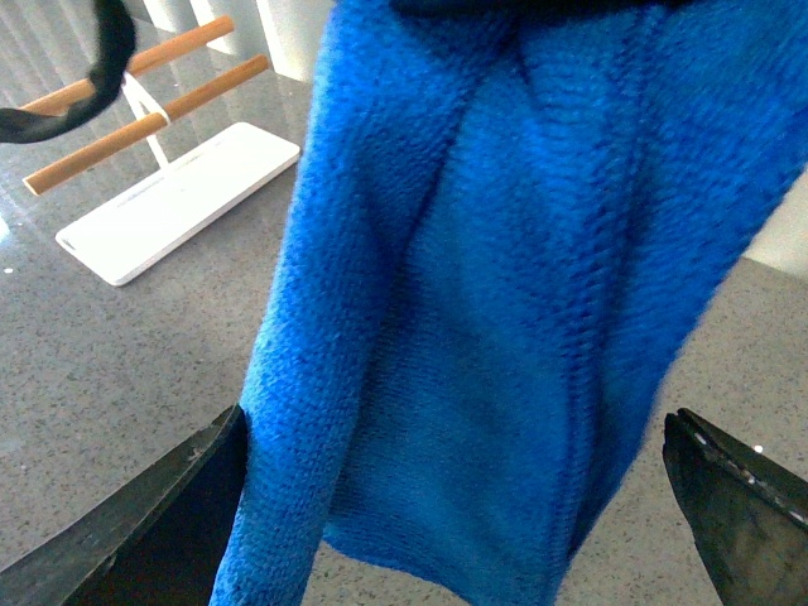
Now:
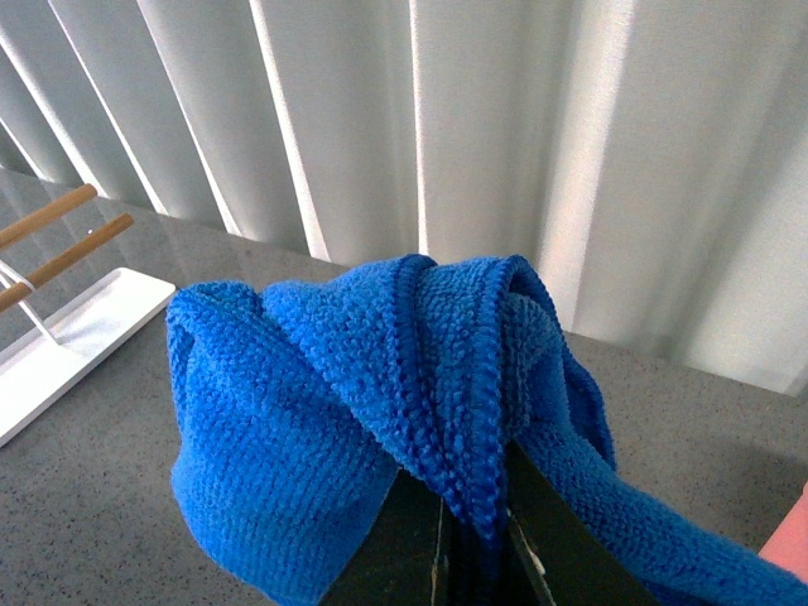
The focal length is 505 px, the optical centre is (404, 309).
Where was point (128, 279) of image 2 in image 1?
[251, 134]
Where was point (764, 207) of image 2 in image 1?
out of view
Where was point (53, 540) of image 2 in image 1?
[180, 378]
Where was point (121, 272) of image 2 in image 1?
[244, 126]
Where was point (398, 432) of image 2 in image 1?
moved
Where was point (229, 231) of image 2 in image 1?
hidden
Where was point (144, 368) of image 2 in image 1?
[267, 226]
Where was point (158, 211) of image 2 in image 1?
[278, 71]
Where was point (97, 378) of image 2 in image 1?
[220, 229]
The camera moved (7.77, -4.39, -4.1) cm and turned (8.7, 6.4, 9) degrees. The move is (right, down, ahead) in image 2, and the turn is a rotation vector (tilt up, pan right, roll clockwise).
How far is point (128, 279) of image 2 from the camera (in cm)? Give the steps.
In image 1: (251, 134)
Lens distortion: small
With the camera's turn undone = (251, 134) rotated by (-8.7, -6.4, -9) degrees = (174, 241)
Parallax in x = 174 - 128 = 46 px
Pixels from centre = 174 - 404 = -230 px
Depth = (focal length * move right - pixels from centre * move ahead) / parallax = (505 * 7.77 - (-230) * (-4.1)) / 46 = (3923.85 - 943) / 46 = 2980.85 / 46 = 64.8 cm
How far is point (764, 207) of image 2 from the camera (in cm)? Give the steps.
In image 1: out of view, so can't triangulate
Depth: about 39.3 cm
